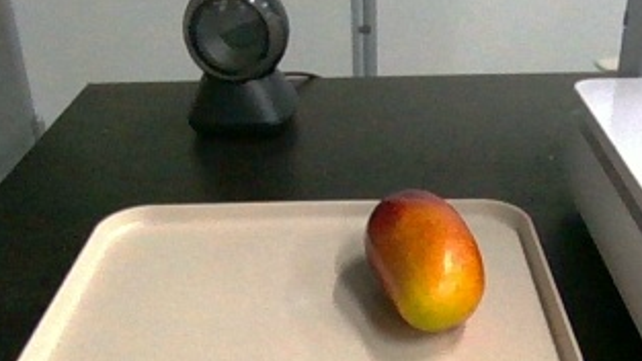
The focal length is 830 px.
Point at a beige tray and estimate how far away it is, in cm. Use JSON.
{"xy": [193, 308], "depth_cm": 50.1}
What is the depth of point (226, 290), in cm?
51.8
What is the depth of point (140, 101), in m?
0.83
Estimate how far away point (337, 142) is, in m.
0.73
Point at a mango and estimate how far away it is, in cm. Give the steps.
Position in the image: (421, 251)
Edge pixels: (380, 284), (472, 233)
Size in pixels = sqrt((472 - 380)^2 + (284 - 233)^2) = 105 px
Physical size ≈ 5.9 cm
Distance = focal length * physical size / size in pixels = 830 * 5.9 / 105 = 46.6 cm
